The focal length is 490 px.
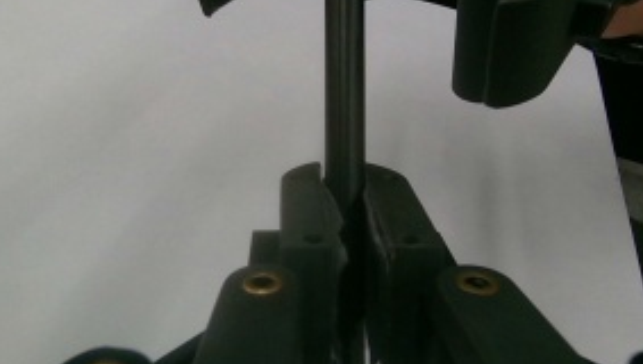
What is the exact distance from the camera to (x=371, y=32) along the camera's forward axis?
43.2cm

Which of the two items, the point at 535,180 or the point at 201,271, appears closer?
the point at 201,271

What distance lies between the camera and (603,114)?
401 mm

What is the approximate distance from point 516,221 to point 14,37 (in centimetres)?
35.0

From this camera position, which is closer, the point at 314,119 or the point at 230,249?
the point at 230,249

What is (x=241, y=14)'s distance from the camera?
0.41m

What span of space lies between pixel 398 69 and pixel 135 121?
0.21 metres

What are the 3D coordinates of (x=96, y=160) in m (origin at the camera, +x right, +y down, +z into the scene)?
(-0.122, -0.012, 0.259)

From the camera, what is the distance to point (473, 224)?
11.08 inches

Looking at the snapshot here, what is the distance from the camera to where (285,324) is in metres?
0.06

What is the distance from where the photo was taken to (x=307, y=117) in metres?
0.33

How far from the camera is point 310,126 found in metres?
0.32

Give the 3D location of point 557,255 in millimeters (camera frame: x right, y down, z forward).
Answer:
(128, 40, 277)

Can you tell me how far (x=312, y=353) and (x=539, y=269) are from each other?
0.22 metres

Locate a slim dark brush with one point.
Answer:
(344,39)

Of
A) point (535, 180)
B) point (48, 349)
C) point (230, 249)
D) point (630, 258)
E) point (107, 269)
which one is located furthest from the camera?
point (535, 180)

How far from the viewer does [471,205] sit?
293 millimetres

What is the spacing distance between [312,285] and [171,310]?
0.15 meters
